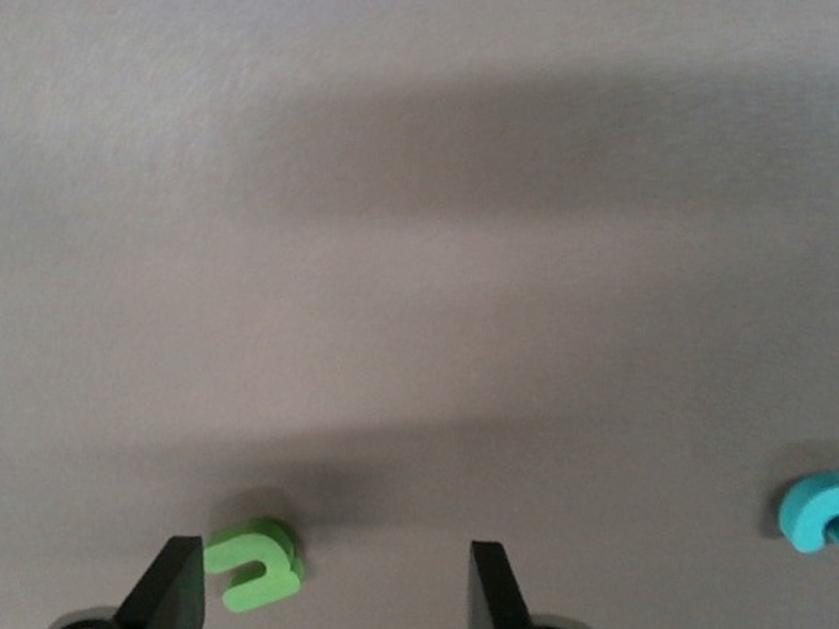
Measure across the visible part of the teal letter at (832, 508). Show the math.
Physical span ~ 2.0 cm
Endpoints: (829, 541), (837, 470)
Span in the image = sqrt((837 - 829)**2 + (541 - 470)**2) = 71 px
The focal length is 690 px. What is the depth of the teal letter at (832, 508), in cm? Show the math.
Depth = focal length * physical span / span in the image = 690 * 2.0 / 71 = 19.4 cm
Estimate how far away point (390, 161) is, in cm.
17.0
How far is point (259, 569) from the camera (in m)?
0.202
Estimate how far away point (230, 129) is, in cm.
16.9
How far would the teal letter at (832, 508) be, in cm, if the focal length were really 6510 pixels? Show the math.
Depth = focal length * physical span / span in the image = 6510 * 2.0 / 71 = 183.4 cm
